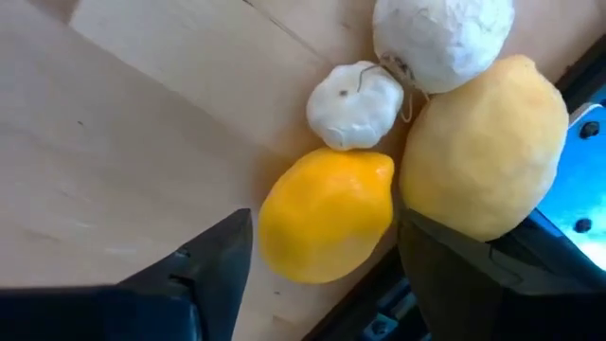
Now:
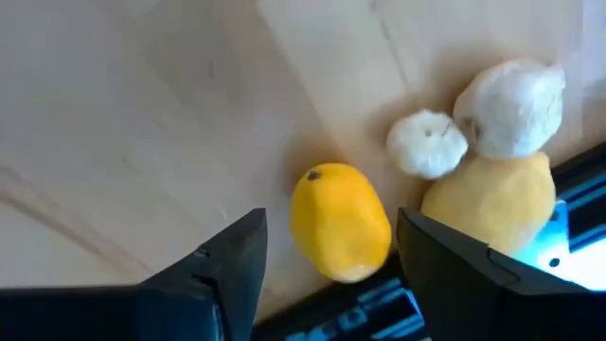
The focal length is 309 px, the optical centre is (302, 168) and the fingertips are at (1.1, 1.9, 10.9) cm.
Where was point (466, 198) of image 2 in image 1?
[432, 151]
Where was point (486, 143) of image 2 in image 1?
[422, 77]
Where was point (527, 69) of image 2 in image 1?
out of view
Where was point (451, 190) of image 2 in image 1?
[411, 149]
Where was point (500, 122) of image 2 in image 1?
[419, 43]
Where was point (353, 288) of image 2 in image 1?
[369, 293]
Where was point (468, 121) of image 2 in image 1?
[388, 59]
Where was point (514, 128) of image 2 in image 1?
[438, 43]
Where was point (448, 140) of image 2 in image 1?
[369, 93]
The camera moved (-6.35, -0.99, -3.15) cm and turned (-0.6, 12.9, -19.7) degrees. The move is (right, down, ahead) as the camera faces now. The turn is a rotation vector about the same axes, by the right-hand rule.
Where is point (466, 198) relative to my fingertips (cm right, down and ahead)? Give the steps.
In image 1: (432, 151)
Lens distortion: small
With the camera's turn undone = (432, 151) rotated by (0.6, -12.9, 19.7) degrees = (356, 180)
Parallax in x = 356 - 466 = -110 px
Pixels from centre = 356 - 302 = 54 px
Depth = (focal length * move right - pixels from centre * move ahead) / parallax = (309 * (-6.35) - 54 * (-3.15)) / (-110) = (-1962.15 - (-170.1)) / (-110) = -1792.05 / (-110) = 16.3 cm
Right of the camera = (x - centre x) * depth / focal length = (466 - 302) * 16.3 / 309 = 8.7 cm
Down from the camera = (y - centre y) * depth / focal length = (198 - 168) * 16.3 / 309 = 1.6 cm
From the fingertips = (right, down, depth) - fingertips = (8.7, 1.6, 16.3) - (1.1, 1.9, 10.9) = (7.6, -0.3, 5.4) cm
Would the fingertips close on that exact spot? no
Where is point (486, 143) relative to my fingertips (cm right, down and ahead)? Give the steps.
In image 1: (422, 77)
Lens distortion: small
With the camera's turn undone = (422, 77) rotated by (0.6, -12.9, 19.7) degrees = (371, 111)
Parallax in x = 371 - 486 = -115 px
Pixels from centre = 371 - 302 = 69 px
Depth = (focal length * move right - pixels from centre * move ahead) / parallax = (309 * (-6.35) - 69 * (-3.15)) / (-115) = (-1962.15 - (-217.35)) / (-115) = -1744.8 / (-115) = 15.2 cm
Right of the camera = (x - centre x) * depth / focal length = (486 - 302) * 15.2 / 309 = 9.1 cm
Down from the camera = (y - centre y) * depth / focal length = (143 - 168) * 15.2 / 309 = -1.2 cm
From the fingertips = (right, down, depth) - fingertips = (9.1, -1.2, 15.2) - (1.1, 1.9, 10.9) = (8.0, -3.1, 4.3) cm
Would the fingertips close on that exact spot? no
